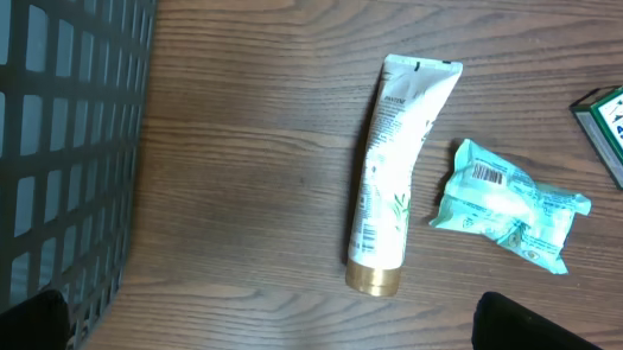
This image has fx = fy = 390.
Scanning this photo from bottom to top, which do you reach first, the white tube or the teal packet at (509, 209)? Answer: the teal packet
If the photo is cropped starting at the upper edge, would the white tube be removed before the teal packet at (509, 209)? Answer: yes
